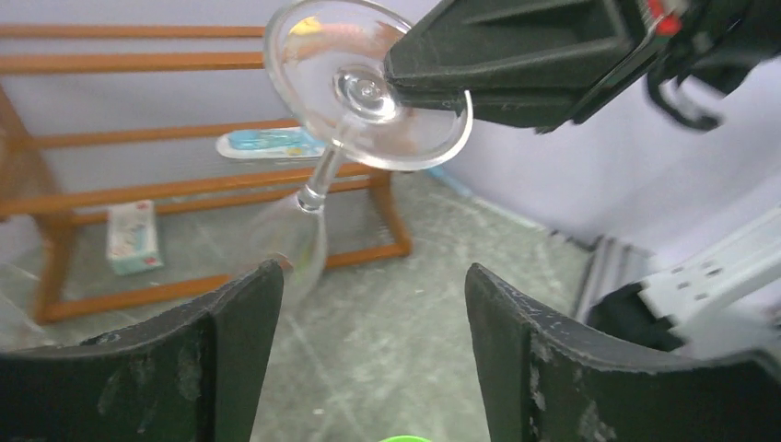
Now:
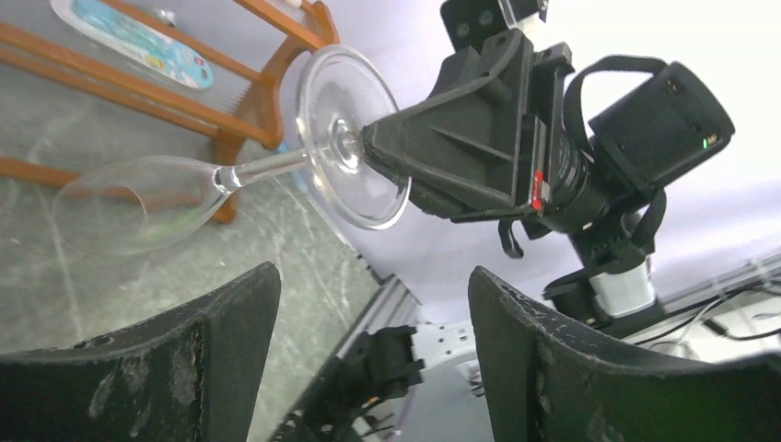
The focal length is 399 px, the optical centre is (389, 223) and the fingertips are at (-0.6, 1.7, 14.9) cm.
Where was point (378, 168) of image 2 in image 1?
[421, 102]
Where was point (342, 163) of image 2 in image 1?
[373, 117]
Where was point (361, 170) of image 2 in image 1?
[403, 114]
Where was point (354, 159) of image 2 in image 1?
[388, 106]
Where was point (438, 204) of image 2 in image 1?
[532, 108]
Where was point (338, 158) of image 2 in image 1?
[363, 114]
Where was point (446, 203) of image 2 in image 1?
[543, 102]
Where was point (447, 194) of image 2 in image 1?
[531, 88]
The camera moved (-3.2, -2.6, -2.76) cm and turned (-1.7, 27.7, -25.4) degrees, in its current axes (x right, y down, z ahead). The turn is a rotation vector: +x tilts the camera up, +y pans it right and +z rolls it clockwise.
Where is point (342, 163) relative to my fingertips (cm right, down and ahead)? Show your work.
In image 1: (373, 117)
Lens distortion: small
Without the rotation = (373, 117) rotated by (1.7, -27.7, 25.4) degrees = (226, 49)
Shift in x = 226 − 342 = -116 px
Pixels from centre = 226 − 389 = -163 px
Depth = (focal length × move right − pixels from centre × move ahead) / shift = (399 × (-3.2) − (-163) × (-2.76)) / (-116) = (-1276.8 − 449.88) / (-116) = -1726.68 / (-116) = 14.9 cm
Right of the camera = (x − centre x) × depth / focal length = (342 − 389) × 14.9 / 399 = -1.8 cm
Down from the camera = (y − centre y) × depth / focal length = (163 − 223) × 14.9 / 399 = -2.2 cm
From the fingertips = (right, down, depth) − fingertips = (-1.8, -2.2, 14.9) − (-0.6, 1.7, 14.9) = (-1.2, -3.9, 0.0) cm
Would closing now pinch that exact spot? no
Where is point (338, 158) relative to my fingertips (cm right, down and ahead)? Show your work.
In image 1: (363, 114)
Lens distortion: small
Without the rotation = (363, 114) rotated by (1.7, -27.7, 25.4) degrees = (216, 39)
Shift in x = 216 − 338 = -122 px
Pixels from centre = 216 − 389 = -173 px
Depth = (focal length × move right − pixels from centre × move ahead) / shift = (399 × (-3.2) − (-173) × (-2.76)) / (-122) = (-1276.8 − 477.48) / (-122) = -1754.28 / (-122) = 14.4 cm
Right of the camera = (x − centre x) × depth / focal length = (338 − 389) × 14.4 / 399 = -1.8 cm
Down from the camera = (y − centre y) × depth / focal length = (158 − 223) × 14.4 / 399 = -2.3 cm
From the fingertips = (right, down, depth) − fingertips = (-1.8, -2.3, 14.4) − (-0.6, 1.7, 14.9) = (-1.2, -4.0, -0.5) cm
Would closing now pinch that exact spot? no
